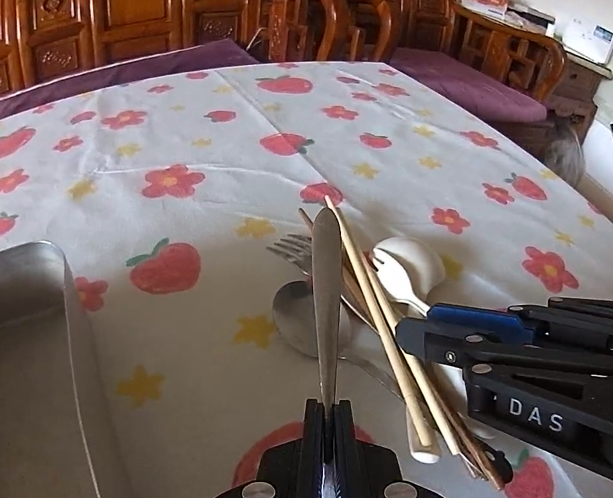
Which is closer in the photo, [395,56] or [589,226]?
[589,226]

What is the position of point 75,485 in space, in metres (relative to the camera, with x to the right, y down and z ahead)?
(-0.113, 0.107, 0.148)

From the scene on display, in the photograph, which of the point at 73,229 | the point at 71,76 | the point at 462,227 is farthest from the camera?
the point at 71,76

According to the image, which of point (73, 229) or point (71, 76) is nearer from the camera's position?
point (73, 229)

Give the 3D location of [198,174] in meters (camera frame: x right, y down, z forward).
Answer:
(-0.095, -0.067, 0.349)

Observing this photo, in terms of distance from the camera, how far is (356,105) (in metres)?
0.512

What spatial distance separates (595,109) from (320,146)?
1.676m

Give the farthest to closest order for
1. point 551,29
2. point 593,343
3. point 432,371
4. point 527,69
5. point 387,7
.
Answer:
point 551,29 > point 527,69 > point 387,7 > point 432,371 > point 593,343

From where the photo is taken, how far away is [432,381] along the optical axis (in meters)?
0.197

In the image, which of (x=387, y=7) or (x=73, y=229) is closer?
(x=73, y=229)

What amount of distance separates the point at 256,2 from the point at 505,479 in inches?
48.38

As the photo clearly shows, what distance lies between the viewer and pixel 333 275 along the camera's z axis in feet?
0.455

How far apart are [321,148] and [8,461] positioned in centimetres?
36.8

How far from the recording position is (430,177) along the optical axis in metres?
0.388

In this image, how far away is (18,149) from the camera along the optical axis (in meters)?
0.385

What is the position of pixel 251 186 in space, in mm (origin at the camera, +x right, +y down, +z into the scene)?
(-47, -53, 341)

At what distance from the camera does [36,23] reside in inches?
32.84

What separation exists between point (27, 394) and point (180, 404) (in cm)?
9.3

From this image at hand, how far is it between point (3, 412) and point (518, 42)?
155.0 centimetres

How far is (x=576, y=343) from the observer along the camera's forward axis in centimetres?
15.5

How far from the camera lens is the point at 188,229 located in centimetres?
29.3

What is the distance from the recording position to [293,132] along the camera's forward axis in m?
0.427

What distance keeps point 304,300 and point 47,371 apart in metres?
0.159
